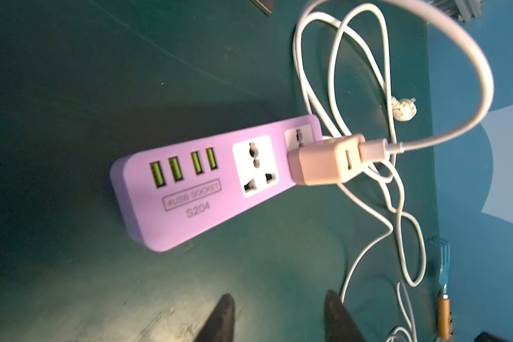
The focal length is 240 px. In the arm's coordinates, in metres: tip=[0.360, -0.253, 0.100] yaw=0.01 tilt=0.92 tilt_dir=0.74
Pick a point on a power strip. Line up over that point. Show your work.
Power strip: at (208, 185)
Where the gripper would land: (188, 253)
Error right in the image: about -0.003 m
Error up in the image: about 0.042 m
Image right, in the arm's axes = (cos(yaw), sin(yaw)) = (cos(0.01), sin(0.01)) = (1.000, 0.010)
Image up, in the arm's axes = (-sin(yaw), cos(yaw)) = (-0.010, 1.000)
Move = error right * image right + error up * image up = -0.003 * (1.000, 0.010) + 0.042 * (-0.010, 1.000) = (-0.003, 0.042) m
Goal = tip + move = (0.360, -0.253) + (-0.003, 0.042) = (0.357, -0.211) m
Length of the move = sqrt((-0.003)^2 + 0.042^2) = 0.042 m
Lined up to begin with (within 0.02 m)? 0.042 >= 0.02, so no
